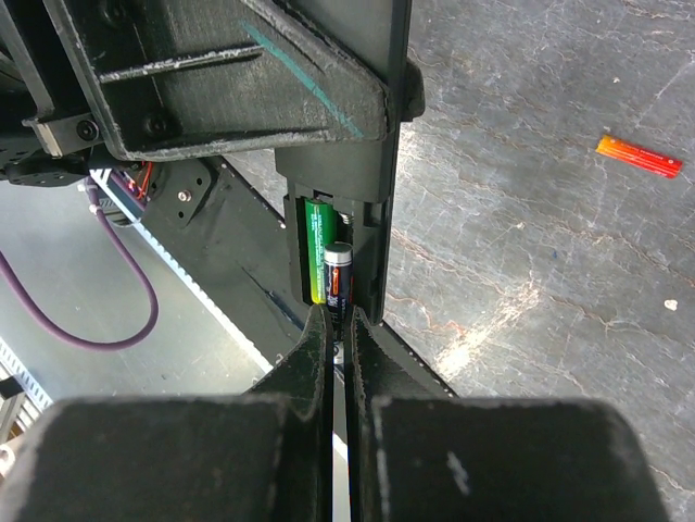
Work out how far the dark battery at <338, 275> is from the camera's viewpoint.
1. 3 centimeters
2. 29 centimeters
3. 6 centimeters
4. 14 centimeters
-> 4.
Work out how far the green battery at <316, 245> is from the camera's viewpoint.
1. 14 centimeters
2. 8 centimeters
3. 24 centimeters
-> 1.
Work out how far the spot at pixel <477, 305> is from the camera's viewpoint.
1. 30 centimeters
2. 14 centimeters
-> 1.
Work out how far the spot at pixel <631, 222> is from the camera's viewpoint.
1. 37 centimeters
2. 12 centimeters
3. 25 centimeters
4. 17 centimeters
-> 3.
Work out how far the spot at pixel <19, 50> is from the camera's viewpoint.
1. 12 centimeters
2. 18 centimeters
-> 1.
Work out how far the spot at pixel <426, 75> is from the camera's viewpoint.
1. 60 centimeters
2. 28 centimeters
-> 2.
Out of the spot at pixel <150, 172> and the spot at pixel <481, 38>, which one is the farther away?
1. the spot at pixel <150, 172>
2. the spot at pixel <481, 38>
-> 1.
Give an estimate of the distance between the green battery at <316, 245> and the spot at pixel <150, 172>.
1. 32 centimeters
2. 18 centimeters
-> 1.
